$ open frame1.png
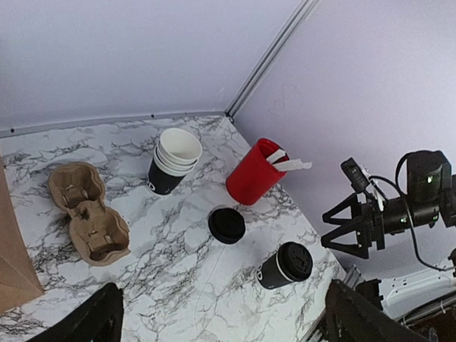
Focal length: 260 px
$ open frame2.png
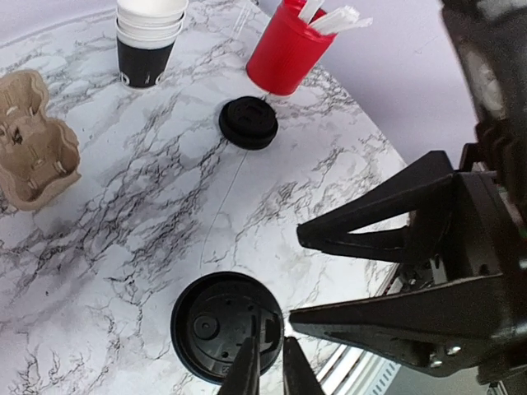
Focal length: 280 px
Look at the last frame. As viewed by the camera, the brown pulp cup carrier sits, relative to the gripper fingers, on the left.
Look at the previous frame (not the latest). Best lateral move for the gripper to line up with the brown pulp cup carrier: left.
